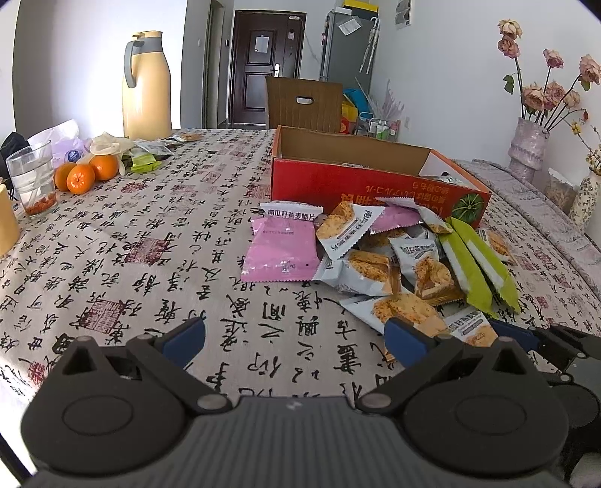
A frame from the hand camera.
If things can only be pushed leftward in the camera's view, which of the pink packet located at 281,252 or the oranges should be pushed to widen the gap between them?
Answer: the oranges
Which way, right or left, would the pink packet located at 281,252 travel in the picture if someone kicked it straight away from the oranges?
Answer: right
